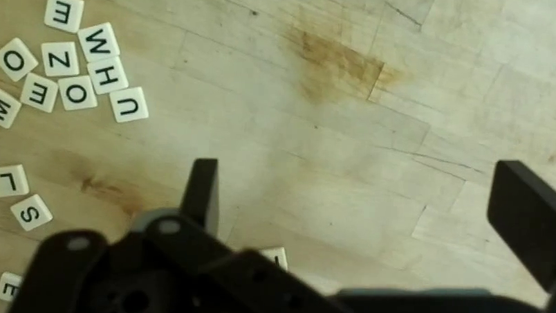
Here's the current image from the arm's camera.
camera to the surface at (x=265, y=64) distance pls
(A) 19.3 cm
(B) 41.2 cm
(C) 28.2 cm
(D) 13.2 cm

C

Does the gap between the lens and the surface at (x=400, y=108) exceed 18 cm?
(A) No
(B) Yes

B

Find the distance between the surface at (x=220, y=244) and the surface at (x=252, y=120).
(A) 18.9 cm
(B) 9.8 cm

A

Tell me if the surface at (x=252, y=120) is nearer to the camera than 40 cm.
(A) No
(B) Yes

B

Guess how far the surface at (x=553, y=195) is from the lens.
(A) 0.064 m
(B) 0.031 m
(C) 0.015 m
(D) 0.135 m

D

